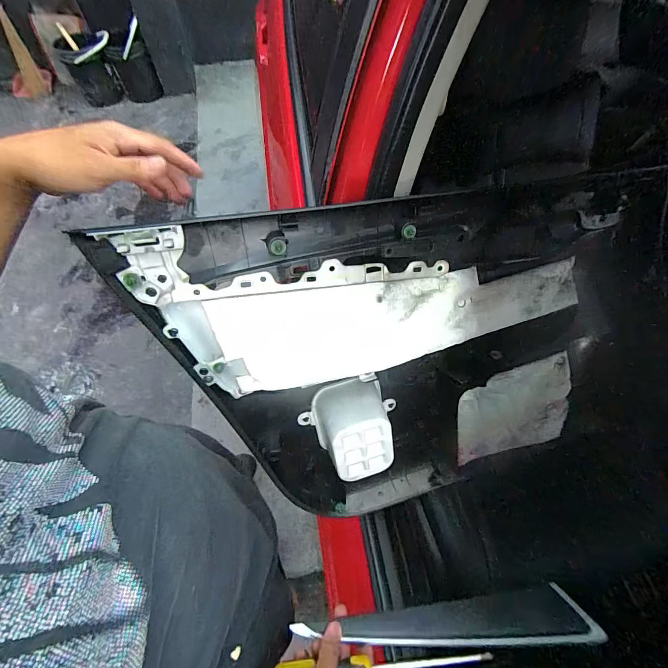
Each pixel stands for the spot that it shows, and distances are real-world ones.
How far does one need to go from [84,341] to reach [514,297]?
73.67 inches

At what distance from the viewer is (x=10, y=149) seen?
29.7 centimetres

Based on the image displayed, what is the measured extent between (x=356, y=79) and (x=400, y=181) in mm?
124

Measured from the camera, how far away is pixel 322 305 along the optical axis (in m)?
0.474

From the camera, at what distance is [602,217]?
1.750 feet

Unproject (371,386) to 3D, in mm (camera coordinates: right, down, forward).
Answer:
(63, 87, 590)

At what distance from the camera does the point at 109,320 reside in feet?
5.692

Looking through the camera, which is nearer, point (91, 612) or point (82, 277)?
point (91, 612)

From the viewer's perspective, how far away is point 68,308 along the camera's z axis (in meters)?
1.804

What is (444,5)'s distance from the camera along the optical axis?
290mm

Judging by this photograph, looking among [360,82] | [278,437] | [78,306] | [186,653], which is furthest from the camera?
[78,306]

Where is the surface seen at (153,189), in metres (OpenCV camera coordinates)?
(-0.224, -0.181, 0.415)

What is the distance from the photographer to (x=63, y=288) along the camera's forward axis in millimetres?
1833

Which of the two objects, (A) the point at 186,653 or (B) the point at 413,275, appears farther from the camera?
(B) the point at 413,275

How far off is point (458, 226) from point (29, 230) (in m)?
2.762

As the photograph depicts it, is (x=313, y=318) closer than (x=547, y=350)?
Yes

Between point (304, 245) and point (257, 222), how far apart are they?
0.068 metres

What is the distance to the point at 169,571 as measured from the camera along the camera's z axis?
27.6 centimetres

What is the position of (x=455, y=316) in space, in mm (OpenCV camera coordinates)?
(185, -29, 519)

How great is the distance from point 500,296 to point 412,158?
0.854 ft

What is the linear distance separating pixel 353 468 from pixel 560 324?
459mm

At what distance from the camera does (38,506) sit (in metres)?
0.221

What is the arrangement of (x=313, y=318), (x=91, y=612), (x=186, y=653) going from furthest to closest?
(x=313, y=318) → (x=186, y=653) → (x=91, y=612)
